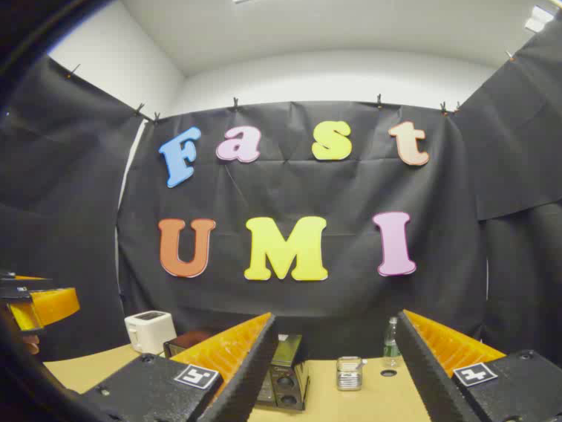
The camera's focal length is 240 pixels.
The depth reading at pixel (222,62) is 78.2 inches.
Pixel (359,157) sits 42.0 inches from the camera.
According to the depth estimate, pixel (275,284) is 37.1 inches from the camera.
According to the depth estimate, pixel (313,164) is 43.1 inches from the camera.
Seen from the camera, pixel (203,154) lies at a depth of 46.7 inches.
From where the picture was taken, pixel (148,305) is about 38.2 inches away.
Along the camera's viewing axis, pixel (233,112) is 49.3 inches out.
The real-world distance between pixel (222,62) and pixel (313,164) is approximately 76.9 inches.
